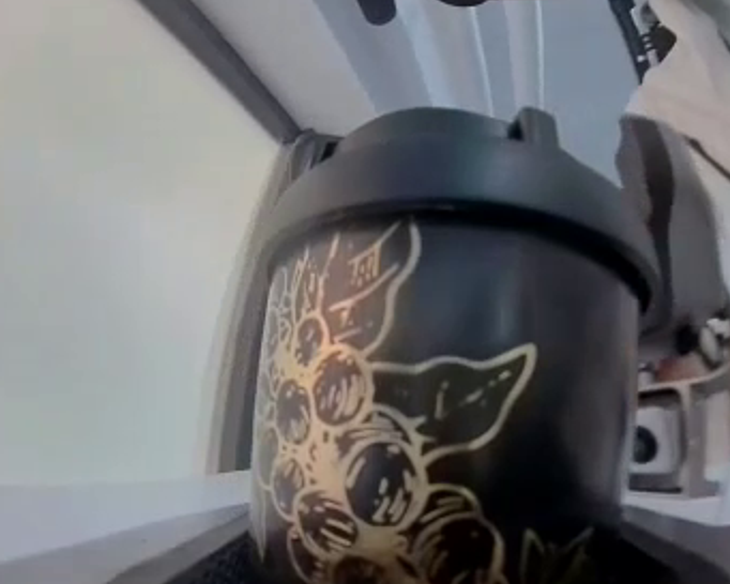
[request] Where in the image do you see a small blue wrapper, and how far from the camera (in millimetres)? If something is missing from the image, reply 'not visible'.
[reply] not visible
